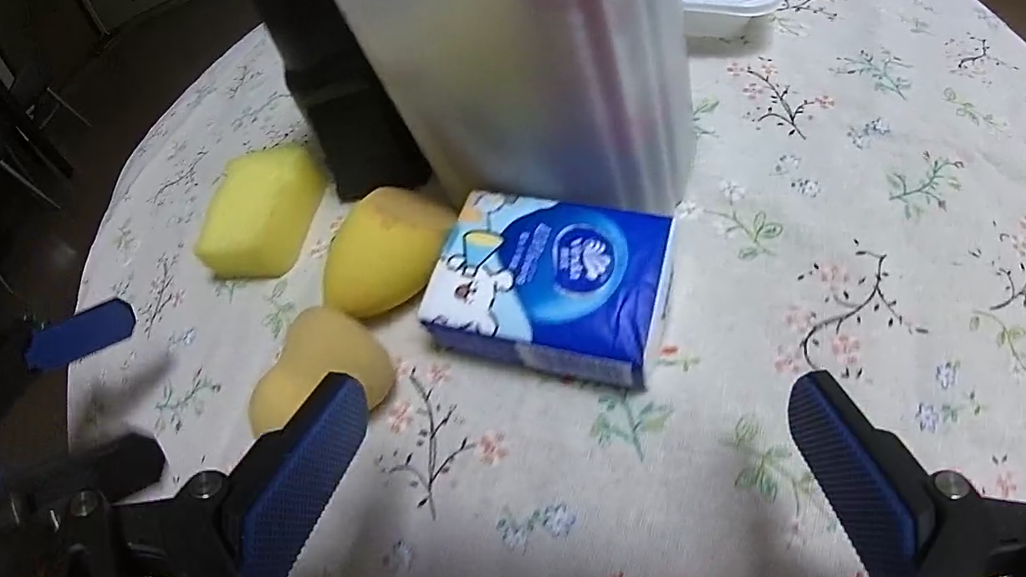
the depth move for the black container at column 332, row 68 to reach the translucent lidded container at column 524, row 26, relative to the camera, is closer
Left/right direction to push the yellow block sponge at column 261, row 222 to the translucent lidded container at column 524, row 26: right.
For horizontal centring in the image, the black container at column 332, row 68 has to move to the right.
In the image, the yellow wedge sponge at column 386, row 260 is, relative to the blue tissue pack at column 558, row 281, on the left.
In image terms, the vertical direction the translucent lidded container at column 524, row 26 must move to reach the yellow wedge sponge at column 386, row 260 is down.
the depth move for the yellow block sponge at column 261, row 222 to reach the translucent lidded container at column 524, row 26, relative to the camera, is closer
Sliding the black container at column 332, row 68 over to the yellow block sponge at column 261, row 222 would move it in the image in this vertical direction: down.
